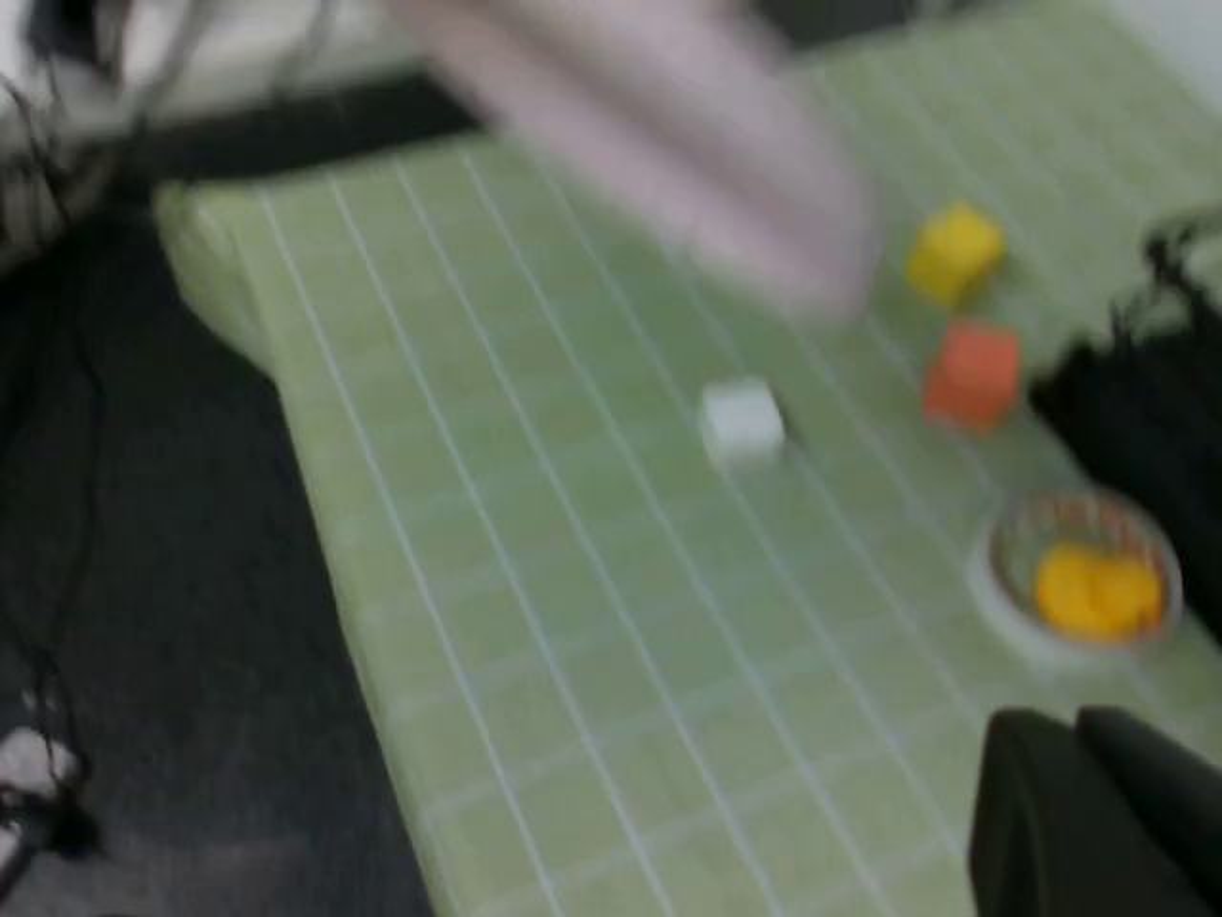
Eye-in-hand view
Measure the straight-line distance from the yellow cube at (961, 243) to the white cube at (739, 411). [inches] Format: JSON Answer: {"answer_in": 6.6}
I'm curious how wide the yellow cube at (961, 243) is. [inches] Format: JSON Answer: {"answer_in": 1.7}
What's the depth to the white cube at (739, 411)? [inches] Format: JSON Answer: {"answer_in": 21.6}
